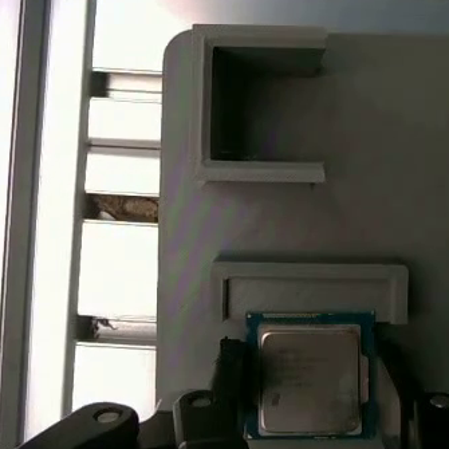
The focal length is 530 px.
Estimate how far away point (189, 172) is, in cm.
16.6
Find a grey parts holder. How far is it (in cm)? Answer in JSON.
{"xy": [237, 58], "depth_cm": 14.3}
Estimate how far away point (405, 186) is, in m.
0.17
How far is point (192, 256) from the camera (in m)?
0.17
